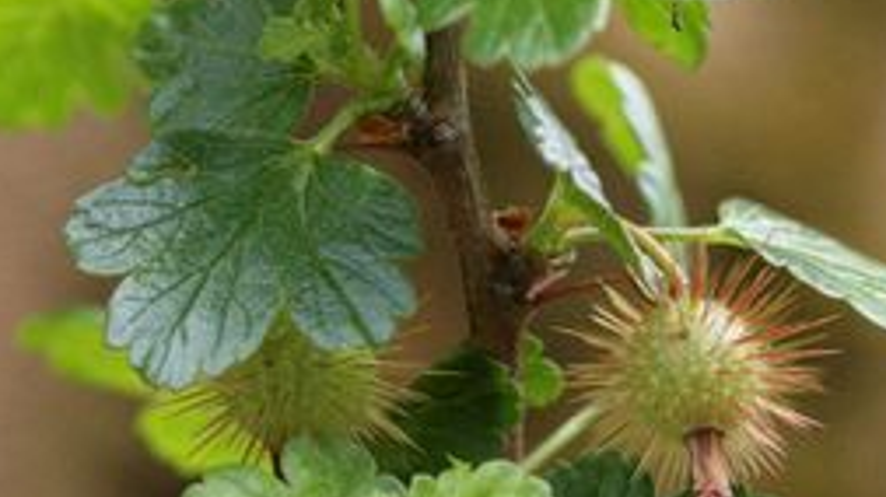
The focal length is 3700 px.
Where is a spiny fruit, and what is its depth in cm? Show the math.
Location: (698, 369)
Edge pixels: (579, 386), (817, 351)
Size in the image = sqrt((817 - 579)^2 + (386 - 351)^2) = 241 px
Physical size: about 1.7 cm
Depth = focal length * physical size / size in the image = 3700 * 1.7 / 241 = 26.1 cm
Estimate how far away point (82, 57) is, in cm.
30.3
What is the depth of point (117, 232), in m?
0.251
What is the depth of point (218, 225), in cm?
25.0
